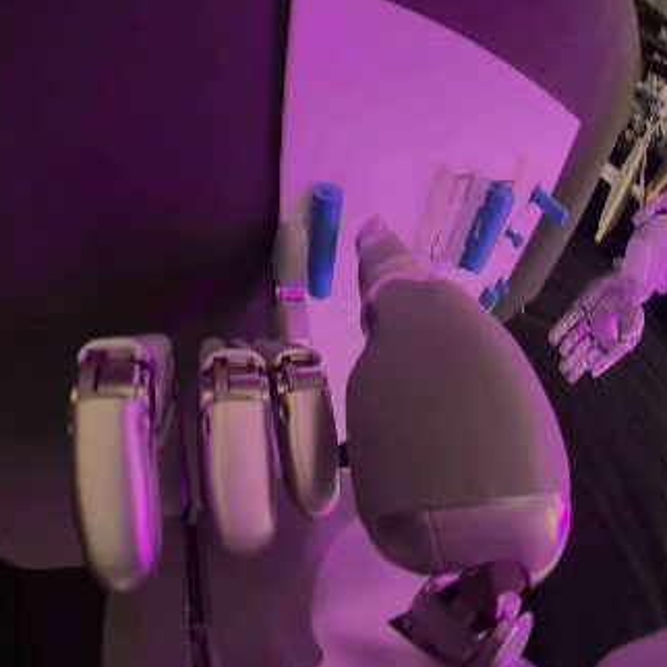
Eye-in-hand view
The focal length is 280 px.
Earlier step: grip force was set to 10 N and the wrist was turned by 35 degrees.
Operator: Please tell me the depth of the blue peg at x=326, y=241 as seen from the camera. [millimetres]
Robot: approximately 132 mm
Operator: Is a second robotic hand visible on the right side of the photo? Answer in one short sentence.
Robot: Yes, another robotic hand is visible on the right.
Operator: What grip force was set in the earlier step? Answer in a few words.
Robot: 10 N
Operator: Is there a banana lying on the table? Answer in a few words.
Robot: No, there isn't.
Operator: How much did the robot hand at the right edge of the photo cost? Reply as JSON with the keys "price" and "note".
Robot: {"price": null, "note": "The photo doesn't show what the robot hand cost, so I can't tell."}
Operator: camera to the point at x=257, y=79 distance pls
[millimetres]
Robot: approximately 86 mm
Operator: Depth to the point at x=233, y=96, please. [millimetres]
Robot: approximately 85 mm
